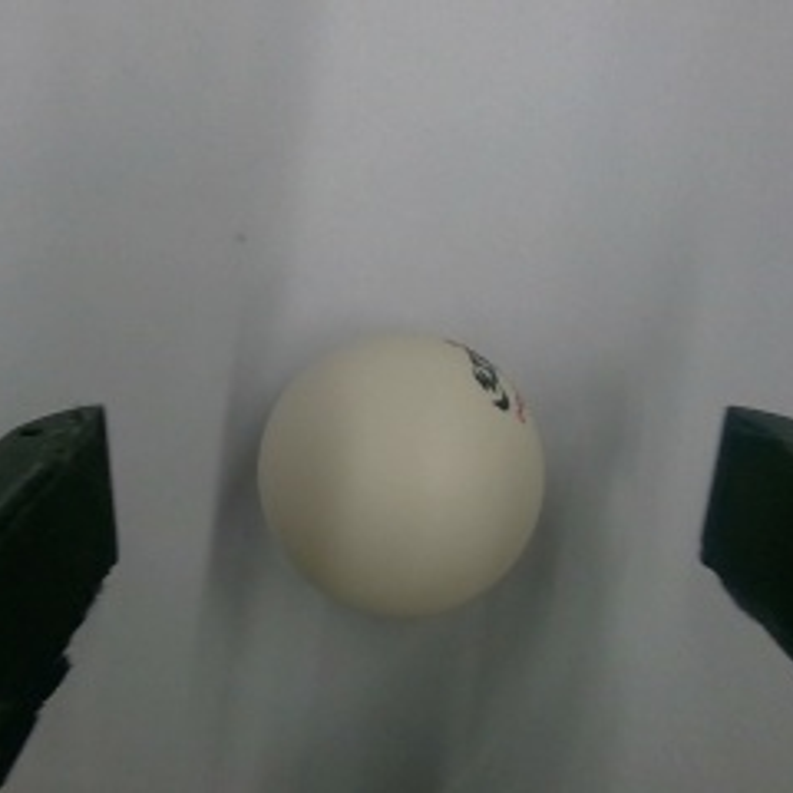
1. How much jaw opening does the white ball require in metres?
It measures about 0.039 m.
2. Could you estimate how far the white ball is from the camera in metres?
Roughly 0.089 m.
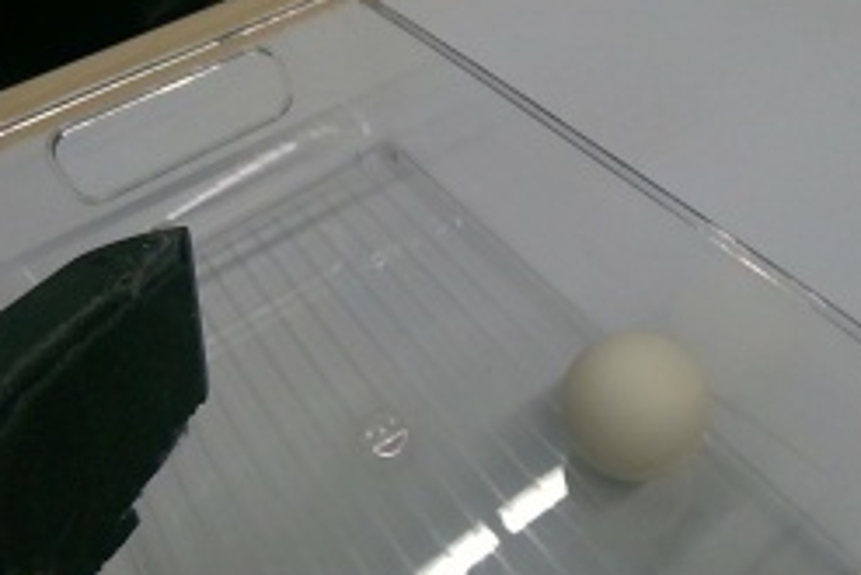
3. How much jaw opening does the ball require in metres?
It measures about 0.039 m.
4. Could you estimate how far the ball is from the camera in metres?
Roughly 0.198 m.
